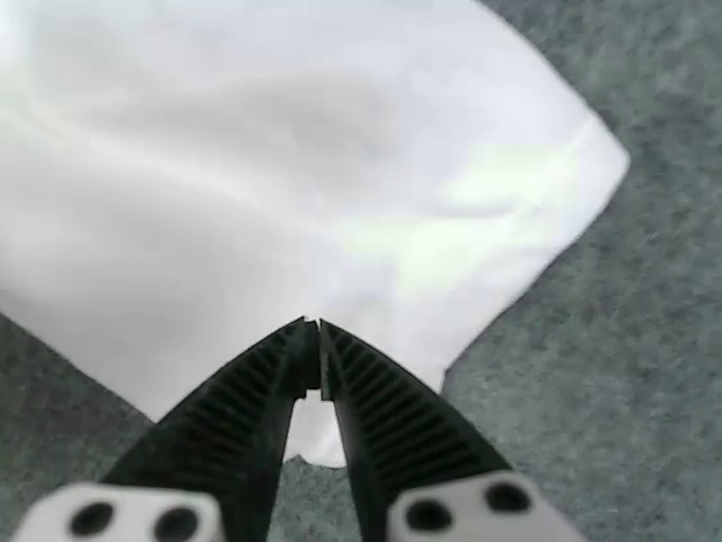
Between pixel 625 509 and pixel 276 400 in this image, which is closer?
pixel 276 400

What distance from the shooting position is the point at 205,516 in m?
0.071

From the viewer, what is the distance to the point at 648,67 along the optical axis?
0.166 m

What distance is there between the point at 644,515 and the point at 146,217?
0.221 metres

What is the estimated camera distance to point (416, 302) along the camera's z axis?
0.178 m

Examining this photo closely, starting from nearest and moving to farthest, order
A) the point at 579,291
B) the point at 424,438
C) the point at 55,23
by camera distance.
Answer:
1. the point at 424,438
2. the point at 55,23
3. the point at 579,291

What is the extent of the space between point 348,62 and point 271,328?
3.55 inches

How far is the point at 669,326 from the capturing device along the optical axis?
18.7cm

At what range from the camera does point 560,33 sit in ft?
0.532

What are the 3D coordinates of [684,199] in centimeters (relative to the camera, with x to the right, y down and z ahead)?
(11.3, -2.2, 17.6)

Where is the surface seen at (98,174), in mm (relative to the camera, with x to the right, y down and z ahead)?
(-80, -28, 161)

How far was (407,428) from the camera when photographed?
94 mm

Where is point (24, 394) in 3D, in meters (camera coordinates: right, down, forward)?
(-0.113, 0.045, 0.175)

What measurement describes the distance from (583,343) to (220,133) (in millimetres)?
145

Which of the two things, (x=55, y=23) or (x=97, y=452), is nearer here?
(x=55, y=23)

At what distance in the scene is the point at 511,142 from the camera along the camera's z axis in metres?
0.168

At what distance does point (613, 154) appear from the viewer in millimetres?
171

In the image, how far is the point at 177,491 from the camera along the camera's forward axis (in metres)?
0.077

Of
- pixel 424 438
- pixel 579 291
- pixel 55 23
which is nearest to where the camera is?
pixel 424 438

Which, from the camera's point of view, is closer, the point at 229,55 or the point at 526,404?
the point at 229,55

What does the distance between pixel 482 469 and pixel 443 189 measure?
104 mm

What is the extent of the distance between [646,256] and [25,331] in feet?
0.699

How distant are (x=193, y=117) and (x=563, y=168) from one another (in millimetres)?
121
